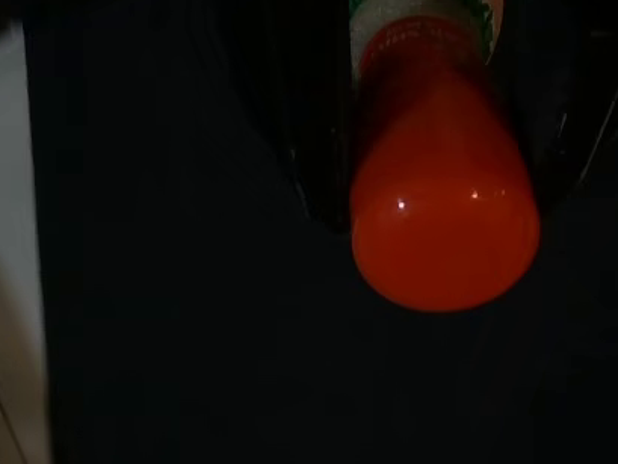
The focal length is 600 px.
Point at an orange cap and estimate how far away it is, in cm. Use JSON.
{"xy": [441, 200], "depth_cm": 7.3}
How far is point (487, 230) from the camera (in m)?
0.075
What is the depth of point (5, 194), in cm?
71.2
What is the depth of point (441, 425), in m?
0.674
